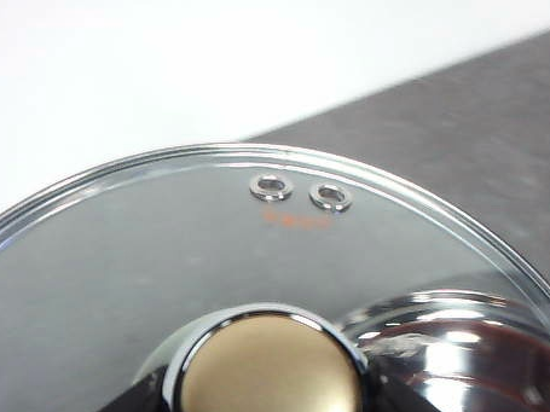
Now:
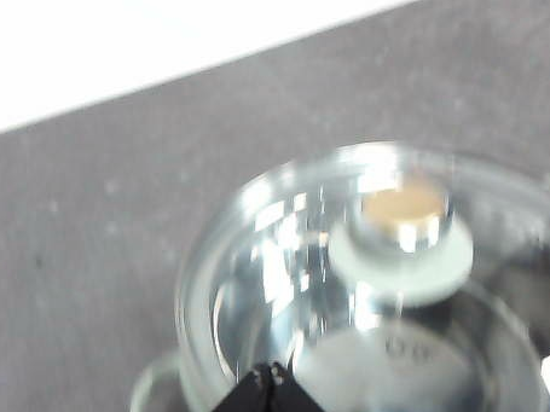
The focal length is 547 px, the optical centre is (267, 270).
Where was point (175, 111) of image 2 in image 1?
hidden
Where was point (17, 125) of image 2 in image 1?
hidden
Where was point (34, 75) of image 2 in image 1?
[119, 148]
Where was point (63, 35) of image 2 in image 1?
[146, 112]
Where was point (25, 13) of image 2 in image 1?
[113, 96]
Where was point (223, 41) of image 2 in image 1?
[293, 106]
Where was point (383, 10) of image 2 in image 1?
[453, 65]
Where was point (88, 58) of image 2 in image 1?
[168, 130]
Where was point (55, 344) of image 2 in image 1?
out of view
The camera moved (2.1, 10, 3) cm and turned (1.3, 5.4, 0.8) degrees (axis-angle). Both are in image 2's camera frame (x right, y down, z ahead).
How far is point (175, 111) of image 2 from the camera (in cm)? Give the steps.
Match in image 1: hidden, so can't triangulate
Depth by eye ≈ 71.7 cm
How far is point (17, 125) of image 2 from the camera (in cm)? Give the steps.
Match in image 1: hidden, so can't triangulate
Depth by eye ≈ 72.6 cm
